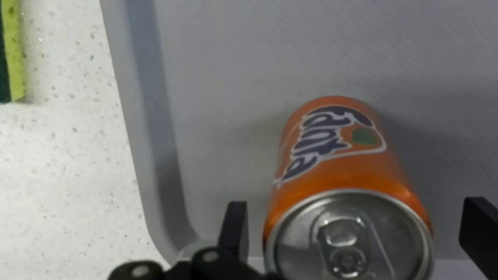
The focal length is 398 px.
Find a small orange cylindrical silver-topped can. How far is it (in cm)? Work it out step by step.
Pixel: (346, 179)
Edge pixels: (269, 201), (418, 198)
Apparent span = sqrt((418 - 269)^2 + (201 - 198)^2) = 149 px
Physical span: about 5.0 cm
Depth = focal length * physical span / apparent span = 398 * 5.0 / 149 = 13.4 cm
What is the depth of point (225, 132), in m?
0.22
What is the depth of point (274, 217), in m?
0.13
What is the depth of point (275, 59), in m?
0.20
